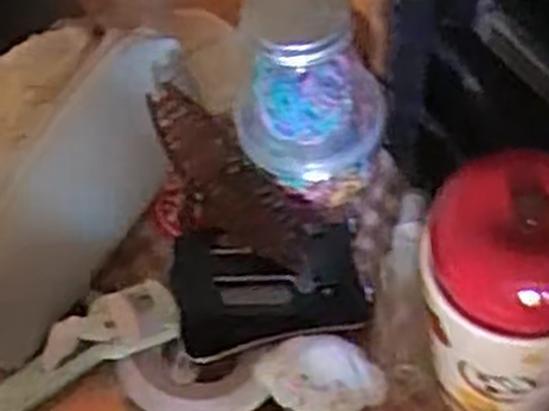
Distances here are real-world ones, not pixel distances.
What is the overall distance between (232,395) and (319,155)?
5.26 inches

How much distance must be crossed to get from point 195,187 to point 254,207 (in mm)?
35

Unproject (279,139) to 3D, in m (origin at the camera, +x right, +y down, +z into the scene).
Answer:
(0.003, -0.036, 0.516)

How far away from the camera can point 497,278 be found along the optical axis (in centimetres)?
36.8

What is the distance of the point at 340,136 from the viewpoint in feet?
1.700

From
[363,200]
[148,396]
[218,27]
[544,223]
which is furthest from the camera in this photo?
[218,27]

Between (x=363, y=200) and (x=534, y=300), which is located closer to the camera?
(x=534, y=300)

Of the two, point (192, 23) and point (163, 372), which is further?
point (192, 23)

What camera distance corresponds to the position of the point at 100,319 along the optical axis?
1.653 ft

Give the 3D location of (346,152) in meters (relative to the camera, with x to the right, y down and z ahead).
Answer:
(0.040, -0.029, 0.522)

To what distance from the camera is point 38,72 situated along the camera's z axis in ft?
3.305

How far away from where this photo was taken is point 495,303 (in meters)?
0.368

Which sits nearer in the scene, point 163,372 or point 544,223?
point 544,223

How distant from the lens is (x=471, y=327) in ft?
1.238

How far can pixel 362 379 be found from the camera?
1.533 feet

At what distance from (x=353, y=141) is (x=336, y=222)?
0.163 ft

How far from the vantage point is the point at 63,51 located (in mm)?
1032

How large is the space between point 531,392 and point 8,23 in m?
0.959

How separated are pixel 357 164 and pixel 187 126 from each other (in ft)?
0.315

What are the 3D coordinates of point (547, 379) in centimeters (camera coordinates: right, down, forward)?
(11.5, 7.4, 39.5)

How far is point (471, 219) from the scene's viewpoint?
0.374m

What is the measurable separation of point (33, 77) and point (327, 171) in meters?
0.573

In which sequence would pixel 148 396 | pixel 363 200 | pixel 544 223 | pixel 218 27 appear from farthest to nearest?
1. pixel 218 27
2. pixel 363 200
3. pixel 148 396
4. pixel 544 223
